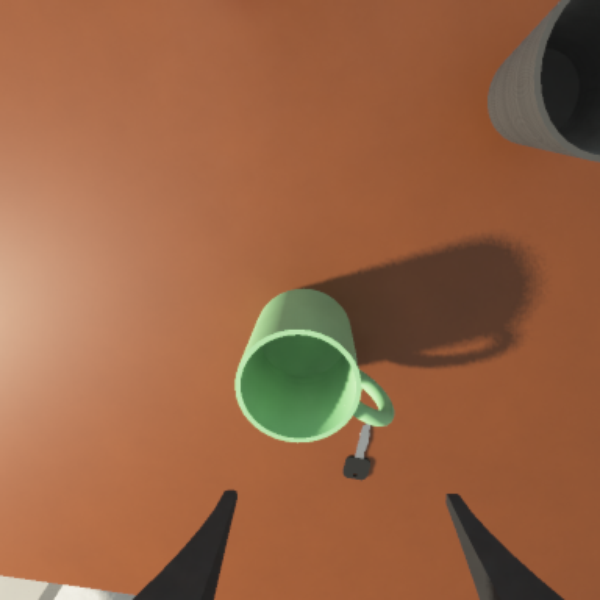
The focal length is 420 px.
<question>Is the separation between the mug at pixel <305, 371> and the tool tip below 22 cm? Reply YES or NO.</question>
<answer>YES</answer>
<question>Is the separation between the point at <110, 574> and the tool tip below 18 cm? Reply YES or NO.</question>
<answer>NO</answer>
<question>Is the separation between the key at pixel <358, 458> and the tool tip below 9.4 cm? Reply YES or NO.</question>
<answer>NO</answer>
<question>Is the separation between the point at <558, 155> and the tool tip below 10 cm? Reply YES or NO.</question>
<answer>NO</answer>
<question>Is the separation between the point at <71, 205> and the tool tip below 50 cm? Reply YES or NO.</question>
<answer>YES</answer>
